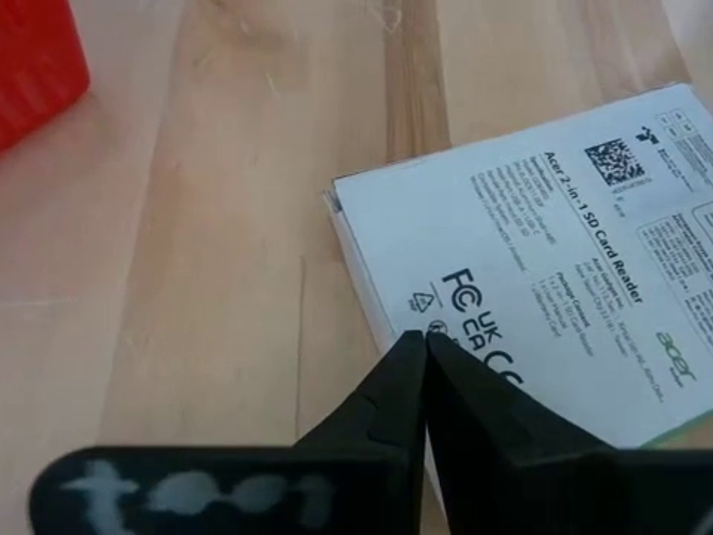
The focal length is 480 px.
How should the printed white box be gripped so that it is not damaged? Gently, by its opposite edges, without crushing.
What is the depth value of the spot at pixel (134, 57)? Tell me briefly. 160 millimetres from the camera.
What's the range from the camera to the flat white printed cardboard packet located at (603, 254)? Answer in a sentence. It's 118 millimetres away.
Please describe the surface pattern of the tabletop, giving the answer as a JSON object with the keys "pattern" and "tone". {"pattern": "wood grain with visible joins between strips", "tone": "light brown"}
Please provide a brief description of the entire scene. A flat white box with printed text lies at an angle on a light wooden surface. Part of a red object is visible in the upper left corner. Dark gripper parts extend into view along the bottom of the photo.
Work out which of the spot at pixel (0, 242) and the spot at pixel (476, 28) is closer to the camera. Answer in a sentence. The nearer one is the spot at pixel (0, 242).
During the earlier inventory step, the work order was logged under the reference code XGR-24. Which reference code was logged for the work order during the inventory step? XGR-24
